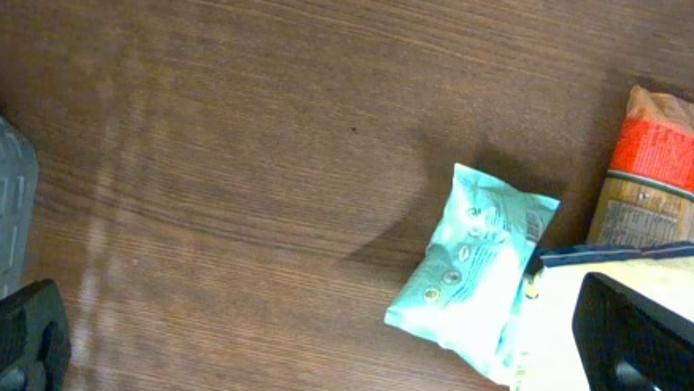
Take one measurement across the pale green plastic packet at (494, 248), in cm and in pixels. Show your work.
Physical size ≈ 11.6 cm
Endpoints: (447, 349), (521, 192)
Size in the image = sqrt((521 - 447)^2 + (349 - 192)^2) = 174 px
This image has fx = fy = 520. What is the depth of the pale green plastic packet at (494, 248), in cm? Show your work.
Distance = focal length * physical size / size in the image = 520 * 11.6 / 174 = 34.7 cm
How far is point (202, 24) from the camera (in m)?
0.377
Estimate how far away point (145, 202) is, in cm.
36.8
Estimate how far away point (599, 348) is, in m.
0.084
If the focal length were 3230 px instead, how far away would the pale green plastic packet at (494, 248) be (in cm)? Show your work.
Distance = focal length * physical size / size in the image = 3230 * 11.6 / 174 = 215.3 cm
